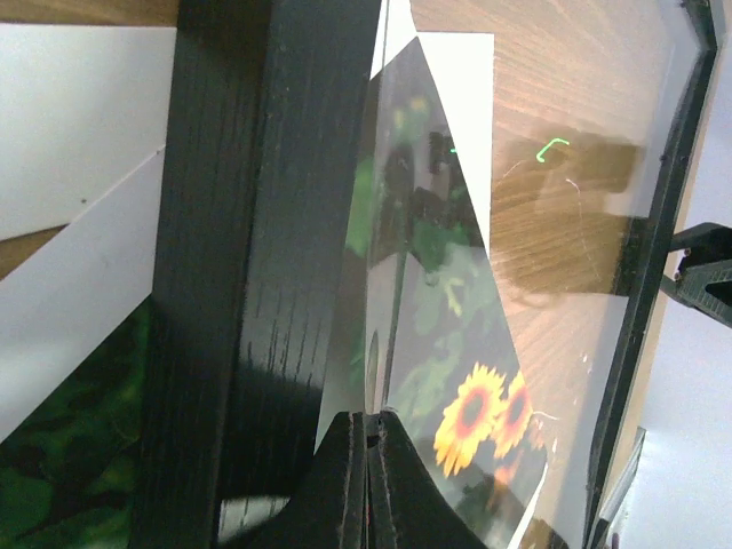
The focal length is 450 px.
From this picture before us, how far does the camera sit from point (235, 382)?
6.1 cm

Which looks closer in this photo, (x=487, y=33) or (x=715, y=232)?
(x=487, y=33)

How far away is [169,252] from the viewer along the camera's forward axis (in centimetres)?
6.9

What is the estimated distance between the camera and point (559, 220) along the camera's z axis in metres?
0.214

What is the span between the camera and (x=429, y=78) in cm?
11.7

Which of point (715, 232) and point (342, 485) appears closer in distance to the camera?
point (342, 485)

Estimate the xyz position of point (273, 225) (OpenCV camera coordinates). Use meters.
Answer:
(-0.012, -0.007, 0.062)

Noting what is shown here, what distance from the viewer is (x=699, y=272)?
0.283 m

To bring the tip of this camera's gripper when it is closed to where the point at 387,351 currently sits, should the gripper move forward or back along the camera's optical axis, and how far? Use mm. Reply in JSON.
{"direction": "forward", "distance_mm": 35}

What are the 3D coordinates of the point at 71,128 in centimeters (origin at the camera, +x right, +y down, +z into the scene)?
(-4.1, -2.1, 6.1)

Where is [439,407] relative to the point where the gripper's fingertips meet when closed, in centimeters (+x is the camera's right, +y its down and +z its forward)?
(2.6, 1.2, 6.5)

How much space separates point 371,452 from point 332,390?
3.6 cm

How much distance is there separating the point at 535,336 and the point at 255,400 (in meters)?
0.187

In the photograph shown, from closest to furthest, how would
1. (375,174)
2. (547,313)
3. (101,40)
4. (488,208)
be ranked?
(101,40), (375,174), (488,208), (547,313)

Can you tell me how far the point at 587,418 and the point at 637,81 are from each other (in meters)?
0.238

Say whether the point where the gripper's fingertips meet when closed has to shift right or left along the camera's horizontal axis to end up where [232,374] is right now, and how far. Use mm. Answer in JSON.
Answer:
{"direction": "left", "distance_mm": 19}

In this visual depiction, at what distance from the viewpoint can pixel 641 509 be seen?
708 millimetres

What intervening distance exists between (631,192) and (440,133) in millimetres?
239

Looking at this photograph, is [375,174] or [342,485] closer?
[342,485]

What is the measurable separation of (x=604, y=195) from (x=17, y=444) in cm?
28.0

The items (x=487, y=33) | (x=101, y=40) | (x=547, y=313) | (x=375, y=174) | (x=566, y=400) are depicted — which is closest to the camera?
(x=101, y=40)

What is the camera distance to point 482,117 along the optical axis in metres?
0.142

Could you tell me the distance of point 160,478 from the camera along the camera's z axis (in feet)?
0.235

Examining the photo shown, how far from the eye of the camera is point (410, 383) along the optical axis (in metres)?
0.143

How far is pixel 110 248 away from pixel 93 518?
46mm

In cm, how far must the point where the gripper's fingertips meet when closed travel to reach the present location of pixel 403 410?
5.0

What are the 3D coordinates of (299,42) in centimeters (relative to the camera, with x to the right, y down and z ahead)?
(-0.9, -3.2, 6.0)
